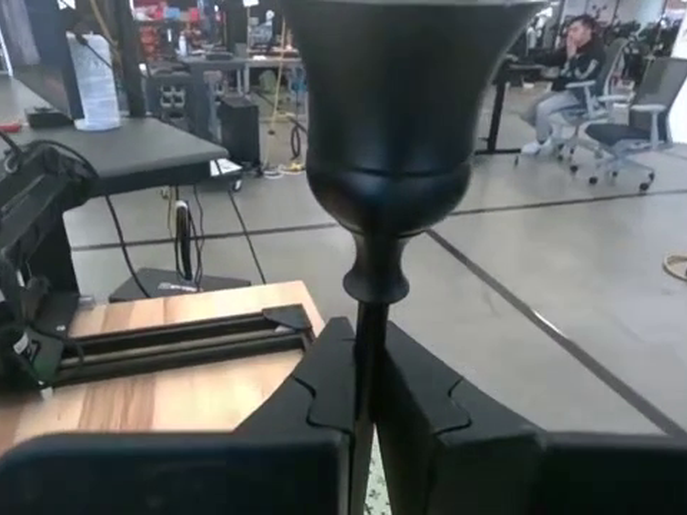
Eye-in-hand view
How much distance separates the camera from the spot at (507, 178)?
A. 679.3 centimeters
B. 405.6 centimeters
B
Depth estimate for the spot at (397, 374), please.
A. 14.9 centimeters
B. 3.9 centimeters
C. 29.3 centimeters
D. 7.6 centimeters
D
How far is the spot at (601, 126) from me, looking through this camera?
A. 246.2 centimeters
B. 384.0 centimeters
B
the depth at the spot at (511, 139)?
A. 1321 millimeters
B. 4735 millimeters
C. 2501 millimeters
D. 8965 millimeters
B
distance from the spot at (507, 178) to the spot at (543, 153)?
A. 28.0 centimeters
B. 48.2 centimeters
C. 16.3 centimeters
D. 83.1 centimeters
D
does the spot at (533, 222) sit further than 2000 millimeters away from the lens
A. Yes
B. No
A
